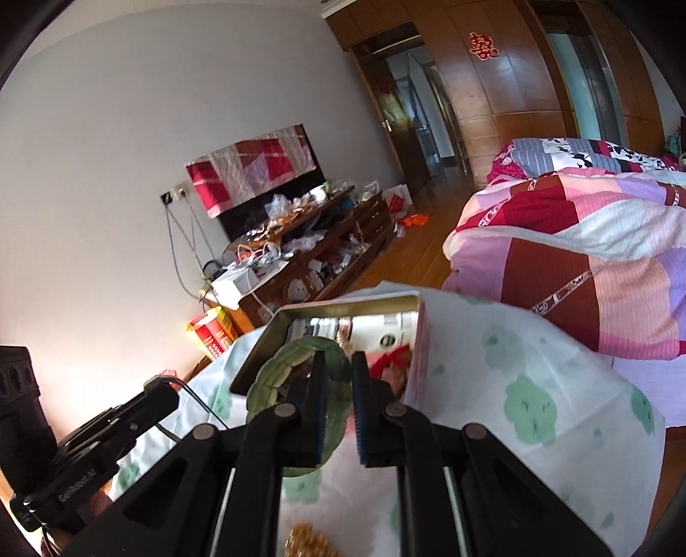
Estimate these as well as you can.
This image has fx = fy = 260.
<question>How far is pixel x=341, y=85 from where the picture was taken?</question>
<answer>~2.153m</answer>
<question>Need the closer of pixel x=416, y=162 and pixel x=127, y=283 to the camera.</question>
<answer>pixel x=127, y=283</answer>
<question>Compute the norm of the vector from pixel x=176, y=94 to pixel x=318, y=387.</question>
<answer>~1.967m</answer>
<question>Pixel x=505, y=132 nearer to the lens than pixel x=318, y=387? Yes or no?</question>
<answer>no</answer>
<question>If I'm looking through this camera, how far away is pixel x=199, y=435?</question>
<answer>~0.062m</answer>
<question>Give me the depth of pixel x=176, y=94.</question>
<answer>~1.113m</answer>
